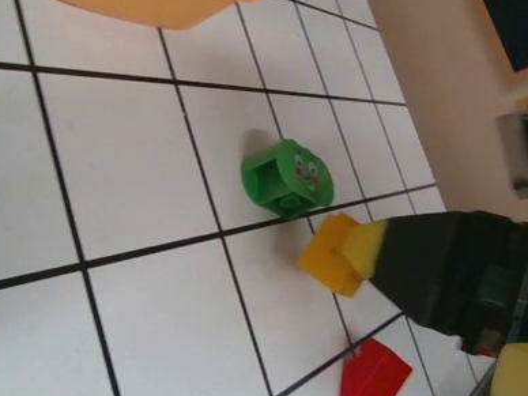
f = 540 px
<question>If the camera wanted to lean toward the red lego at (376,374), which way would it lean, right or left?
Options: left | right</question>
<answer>right</answer>
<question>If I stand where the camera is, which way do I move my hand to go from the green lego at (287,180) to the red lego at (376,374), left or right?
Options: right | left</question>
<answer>right</answer>
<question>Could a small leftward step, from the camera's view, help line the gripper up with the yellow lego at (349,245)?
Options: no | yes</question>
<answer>no</answer>
